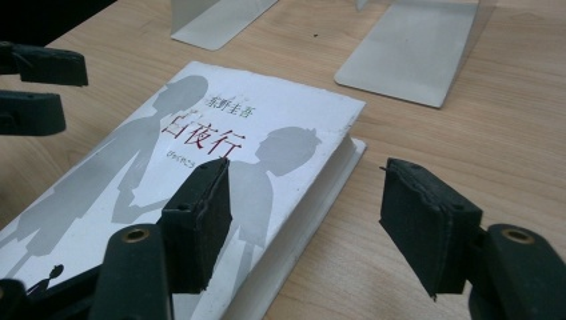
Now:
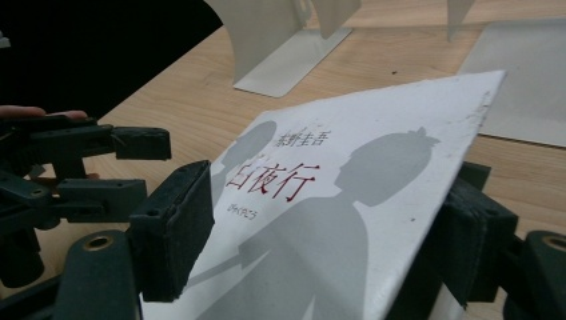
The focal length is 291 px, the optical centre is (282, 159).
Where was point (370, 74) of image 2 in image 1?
[296, 35]
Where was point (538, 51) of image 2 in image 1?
[423, 28]
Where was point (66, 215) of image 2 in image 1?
moved
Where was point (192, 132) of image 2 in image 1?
[127, 79]
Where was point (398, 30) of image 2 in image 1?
out of view
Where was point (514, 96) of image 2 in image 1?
[397, 62]
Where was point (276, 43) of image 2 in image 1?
out of view
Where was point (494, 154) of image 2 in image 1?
[373, 106]
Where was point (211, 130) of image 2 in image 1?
[146, 77]
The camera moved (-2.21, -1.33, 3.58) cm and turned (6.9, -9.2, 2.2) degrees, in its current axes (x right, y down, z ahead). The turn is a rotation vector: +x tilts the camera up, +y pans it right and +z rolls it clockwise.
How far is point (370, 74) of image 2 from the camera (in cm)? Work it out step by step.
In image 1: (296, 35)
Lens distortion: small
Corrected for the turn = (296, 35) rotated by (-6.9, 9.2, -2.2) degrees = (338, 71)
Shift in x = 338 - 370 = -32 px
Pixels from centre = 338 - 282 = 56 px
Depth = (focal length * move right - pixels from centre * move ahead) / shift = (291 * (-2.21) - 56 * 3.58) / (-32) = (-643.11 - 200.48) / (-32) = -843.59 / (-32) = 26.4 cm
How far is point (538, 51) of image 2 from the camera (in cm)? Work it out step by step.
In image 1: (423, 28)
Lens distortion: small
Corrected for the turn = (423, 28) rotated by (-6.9, 9.2, -2.2) degrees = (472, 52)
Shift in x = 472 - 538 = -66 px
Pixels from centre = 472 - 282 = 190 px
Depth = (focal length * move right - pixels from centre * move ahead) / shift = (291 * (-2.21) - 190 * 3.58) / (-66) = (-643.11 - 680.2) / (-66) = -1323.31 / (-66) = 20.1 cm
